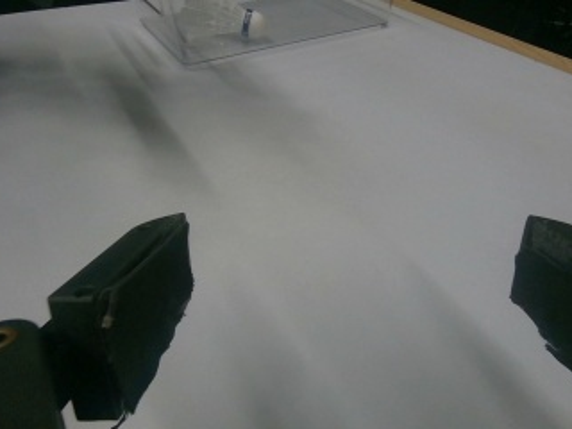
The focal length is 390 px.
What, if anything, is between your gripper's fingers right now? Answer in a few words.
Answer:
Nothing, the gripper is empty.
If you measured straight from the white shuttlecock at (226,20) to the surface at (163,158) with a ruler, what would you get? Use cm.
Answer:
around 22.7 cm
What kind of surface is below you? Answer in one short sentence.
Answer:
It is a plain, flat white surface.
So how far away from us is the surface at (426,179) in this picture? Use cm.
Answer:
around 24.3 cm
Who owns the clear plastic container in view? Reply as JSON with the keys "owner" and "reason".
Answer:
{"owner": null, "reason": "I can't tell who owns the container from a photo."}
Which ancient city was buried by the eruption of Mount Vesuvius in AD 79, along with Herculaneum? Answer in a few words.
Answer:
Pompeii
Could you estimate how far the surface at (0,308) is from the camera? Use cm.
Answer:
around 18.5 cm
